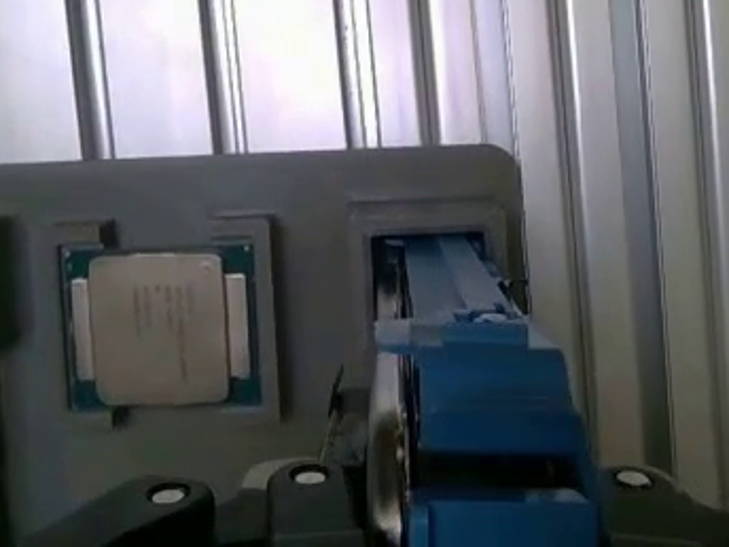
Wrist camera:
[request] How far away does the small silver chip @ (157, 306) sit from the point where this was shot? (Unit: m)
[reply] About 0.227 m.
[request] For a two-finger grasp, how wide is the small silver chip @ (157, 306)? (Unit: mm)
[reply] About 36 mm.
